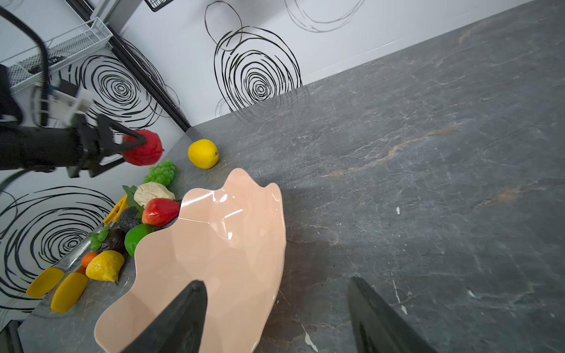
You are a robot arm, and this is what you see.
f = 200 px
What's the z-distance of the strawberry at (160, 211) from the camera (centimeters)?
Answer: 41 centimeters.
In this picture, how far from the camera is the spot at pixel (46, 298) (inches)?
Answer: 19 inches.
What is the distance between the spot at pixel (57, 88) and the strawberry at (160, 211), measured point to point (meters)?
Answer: 0.25 meters.
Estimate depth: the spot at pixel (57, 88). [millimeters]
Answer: 322 millimeters.
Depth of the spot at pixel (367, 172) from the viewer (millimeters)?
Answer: 265 millimeters.
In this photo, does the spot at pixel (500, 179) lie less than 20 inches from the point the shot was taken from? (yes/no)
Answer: Yes.
